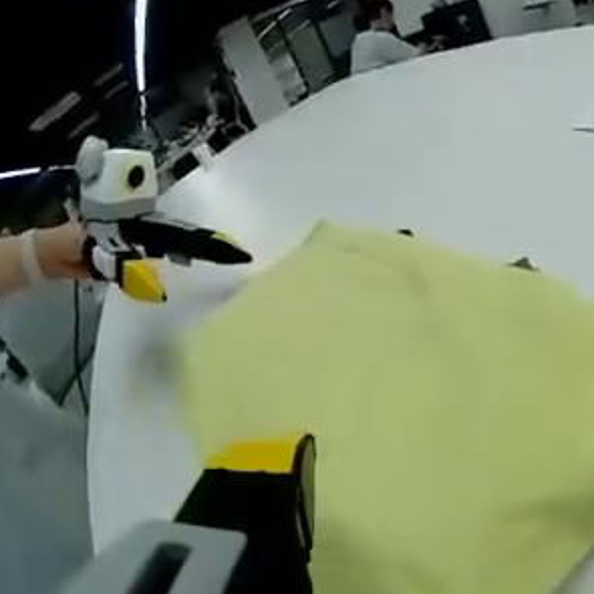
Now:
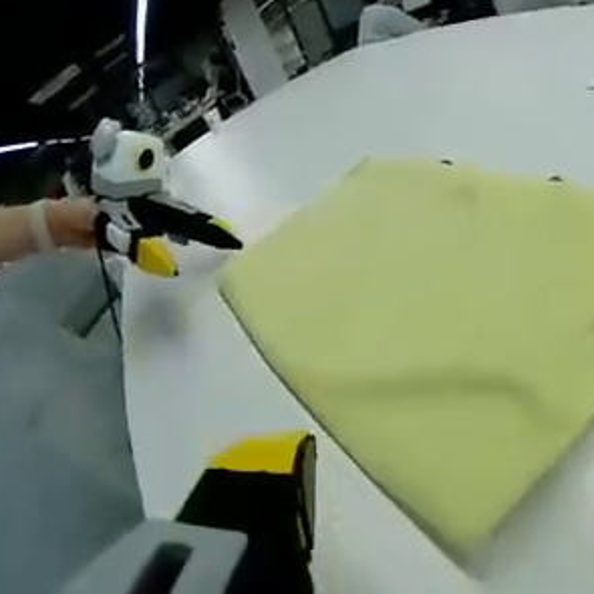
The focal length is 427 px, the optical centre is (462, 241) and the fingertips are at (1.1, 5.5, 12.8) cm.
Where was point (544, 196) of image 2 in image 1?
[510, 287]
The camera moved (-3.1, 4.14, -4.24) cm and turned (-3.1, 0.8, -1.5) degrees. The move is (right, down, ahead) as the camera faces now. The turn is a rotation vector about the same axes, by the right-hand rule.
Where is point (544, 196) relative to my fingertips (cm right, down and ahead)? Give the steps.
Match in image 1: (510, 287)
Lens distortion: small
Corrected for the turn = (510, 287) rotated by (3.1, -0.8, 1.5) degrees = (503, 265)
Disparity in y = 265 − 196 = 69 px
Pixels from centre = 265 − 241 = 24 px
Depth = (focal length × move down − pixels from centre × move ahead) / disparity = (427 × 4.14 − 24 × (-4.24)) / 69 = (1767.78 − (-101.76)) / 69 = 1869.54 / 69 = 27.1 cm
Right of the camera = (x − centre x) × depth / focal length = (544 − 462) × 27.1 / 427 = 5.2 cm
Down from the camera = (y − centre y) × depth / focal length = (196 − 241) × 27.1 / 427 = -2.9 cm
Offset = (right, down, depth) − fingertips = (5.2, -2.9, 27.1) − (1.1, 5.5, 12.8) = (4.1, -8.4, 14.3) cm
Would closing now pinch that exact spot? no
